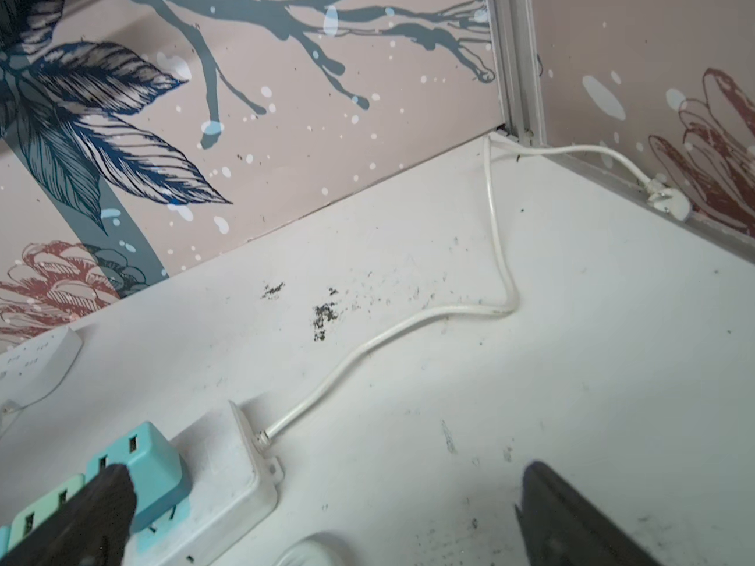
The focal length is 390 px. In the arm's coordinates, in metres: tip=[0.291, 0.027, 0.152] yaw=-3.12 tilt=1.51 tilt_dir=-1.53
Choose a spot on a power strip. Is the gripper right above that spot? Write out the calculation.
Power strip: at (233, 497)
Spot straight below the gripper: below the picture
Offset right in the picture ≈ -0.100 m
Offset up in the picture ≈ 0.077 m
Picture right, in the arm's axes = (cos(yaw), sin(yaw)) = (cos(-3.12), sin(-3.12)) = (-1.000, -0.022)
Picture up, in the arm's axes = (-sin(yaw), cos(yaw)) = (0.022, -1.000)
Move = offset right × picture right + offset up × picture up = -0.100 × (-1.000, -0.022) + 0.077 × (0.022, -1.000) = (0.102, -0.075) m
Goal = tip + move = (0.291, 0.027) + (0.102, -0.075) = (0.393, -0.048) m
Distance to move = √(0.102² + (-0.075)²) = 0.127 m
Lined up (within 0.02 m)? 0.127 ≥ 0.02, so no
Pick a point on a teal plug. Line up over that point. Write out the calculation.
Teal plug: at (144, 450)
Spot straight below the gripper: below the picture
Offset right in the picture ≈ -0.134 m
Offset up in the picture ≈ 0.085 m
Picture right, in the arm's axes = (cos(yaw), sin(yaw)) = (cos(-3.12), sin(-3.12)) = (-1.000, -0.022)
Picture up, in the arm's axes = (-sin(yaw), cos(yaw)) = (0.022, -1.000)
Move = offset right × picture right + offset up × picture up = -0.134 × (-1.000, -0.022) + 0.085 × (0.022, -1.000) = (0.136, -0.082) m
Goal = tip + move = (0.291, 0.027) + (0.136, -0.082) = (0.427, -0.055) m
Distance to move = √(0.136² + (-0.082)²) = 0.159 m
Already lined up (within 0.02 m)? 0.159 ≥ 0.02, so no
